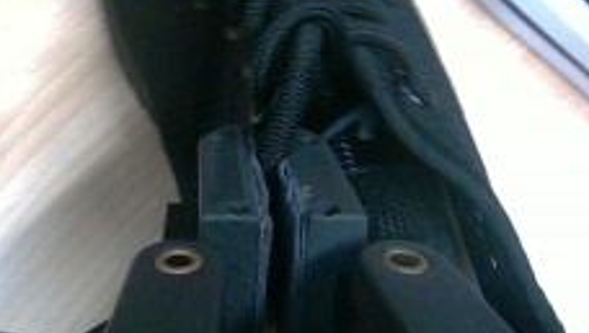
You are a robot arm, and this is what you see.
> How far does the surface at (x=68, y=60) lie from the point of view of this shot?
Somewhere near 199 mm.
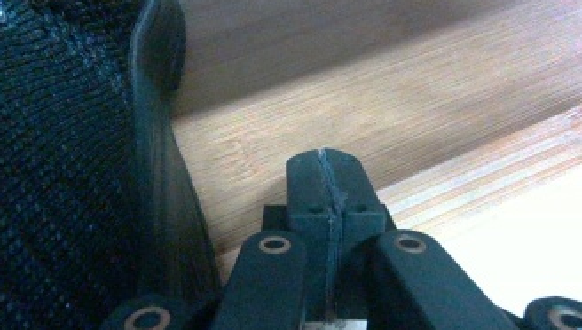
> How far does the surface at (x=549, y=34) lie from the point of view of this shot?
Somewhere near 158 mm.
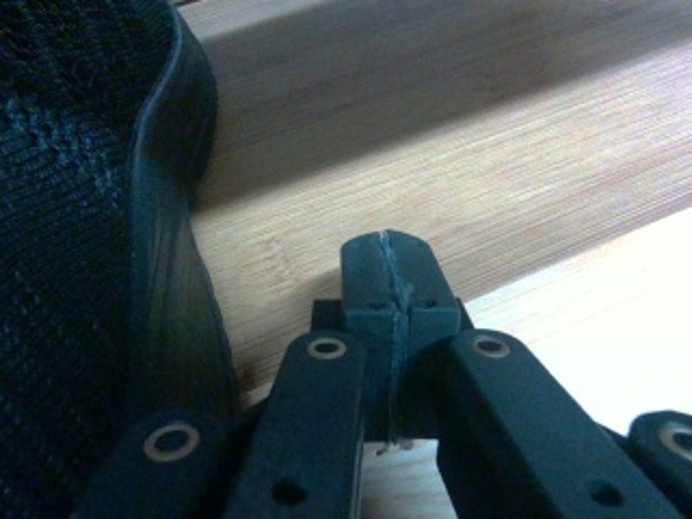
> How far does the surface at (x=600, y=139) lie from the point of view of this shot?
Somewhere near 141 mm.
